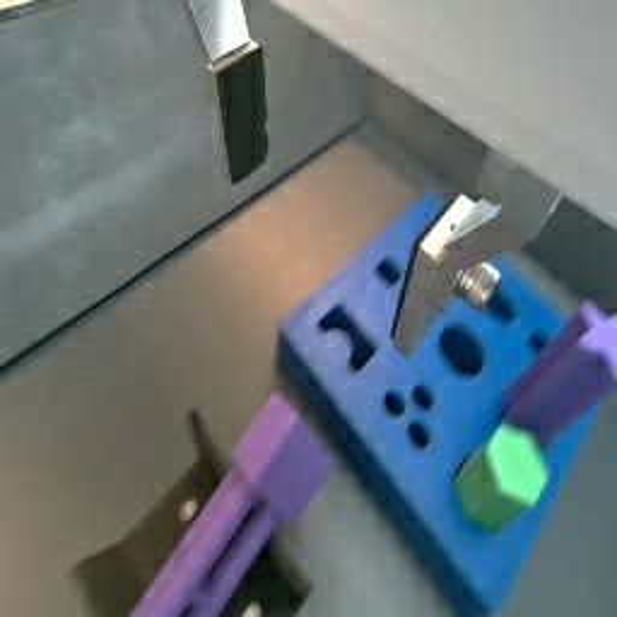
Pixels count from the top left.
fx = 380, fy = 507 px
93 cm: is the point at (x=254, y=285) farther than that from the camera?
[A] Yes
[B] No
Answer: B
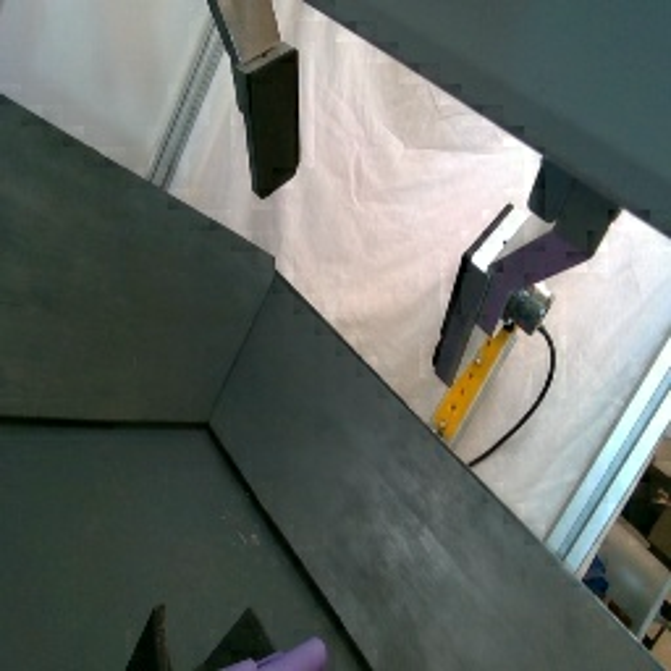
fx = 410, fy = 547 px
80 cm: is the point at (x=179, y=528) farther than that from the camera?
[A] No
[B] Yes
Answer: A
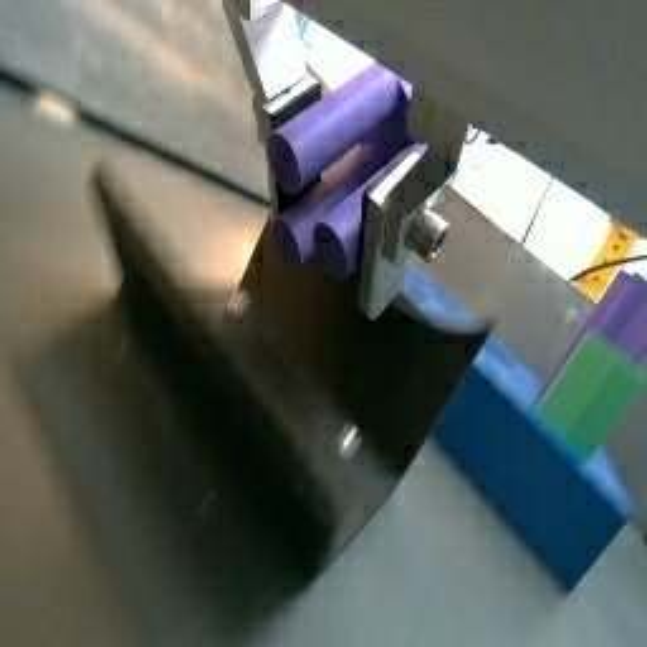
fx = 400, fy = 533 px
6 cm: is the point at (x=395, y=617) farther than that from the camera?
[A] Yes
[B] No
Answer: A
